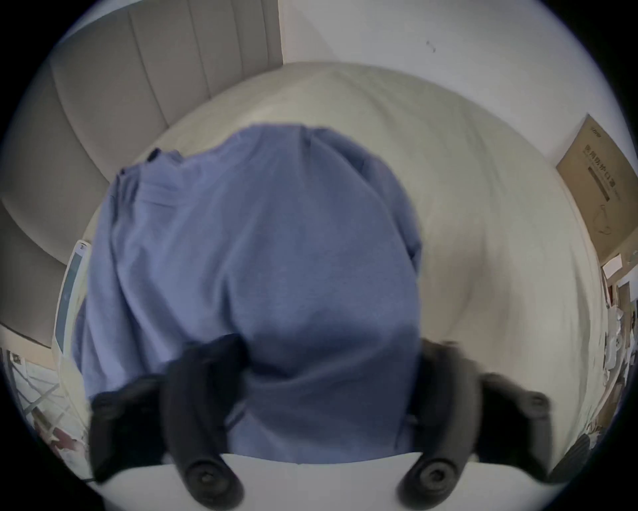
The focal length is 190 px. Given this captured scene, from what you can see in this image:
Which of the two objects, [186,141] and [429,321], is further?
[186,141]

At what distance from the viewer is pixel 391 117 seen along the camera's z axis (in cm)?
23.0

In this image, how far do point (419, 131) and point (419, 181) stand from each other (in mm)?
128

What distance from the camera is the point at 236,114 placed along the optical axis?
0.789ft

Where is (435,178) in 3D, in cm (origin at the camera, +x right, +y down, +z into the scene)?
(12.7, -8.5, 17.1)

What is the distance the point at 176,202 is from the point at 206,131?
0.479ft

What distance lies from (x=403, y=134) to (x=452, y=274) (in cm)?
19.8

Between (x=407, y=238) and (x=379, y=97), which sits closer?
(x=407, y=238)

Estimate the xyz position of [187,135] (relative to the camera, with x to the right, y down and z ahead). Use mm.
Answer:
(-223, -206, 226)

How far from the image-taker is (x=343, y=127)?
207 mm

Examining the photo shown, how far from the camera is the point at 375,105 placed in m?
0.25

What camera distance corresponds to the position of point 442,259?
0.13 metres

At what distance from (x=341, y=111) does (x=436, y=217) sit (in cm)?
21.3

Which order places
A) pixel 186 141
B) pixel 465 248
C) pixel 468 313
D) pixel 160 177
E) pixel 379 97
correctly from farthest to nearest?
pixel 379 97 → pixel 186 141 → pixel 160 177 → pixel 465 248 → pixel 468 313

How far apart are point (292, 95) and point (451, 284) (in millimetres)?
388

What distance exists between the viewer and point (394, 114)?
238mm

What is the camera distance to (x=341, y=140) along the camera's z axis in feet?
0.57

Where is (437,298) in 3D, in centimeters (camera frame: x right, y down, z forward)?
(8.8, 3.2, 12.1)

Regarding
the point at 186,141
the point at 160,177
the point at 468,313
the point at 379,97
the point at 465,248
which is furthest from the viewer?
the point at 379,97

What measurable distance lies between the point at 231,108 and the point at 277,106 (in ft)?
0.32

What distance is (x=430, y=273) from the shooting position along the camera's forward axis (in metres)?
0.13

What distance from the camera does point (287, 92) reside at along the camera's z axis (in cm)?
28.0

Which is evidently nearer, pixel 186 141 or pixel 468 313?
pixel 468 313
